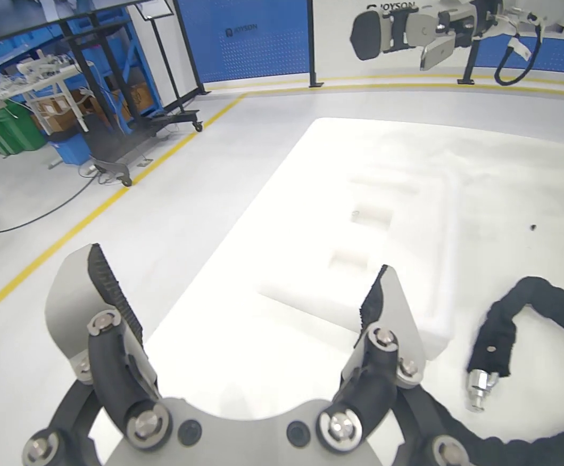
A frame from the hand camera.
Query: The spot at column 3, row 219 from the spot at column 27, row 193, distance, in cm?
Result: 38.9
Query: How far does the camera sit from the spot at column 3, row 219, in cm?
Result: 172.4
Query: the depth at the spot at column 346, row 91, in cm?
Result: 277.1
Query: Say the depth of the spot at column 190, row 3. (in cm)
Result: 281.4
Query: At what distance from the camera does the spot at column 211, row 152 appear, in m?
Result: 2.100
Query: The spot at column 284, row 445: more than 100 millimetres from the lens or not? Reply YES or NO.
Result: NO
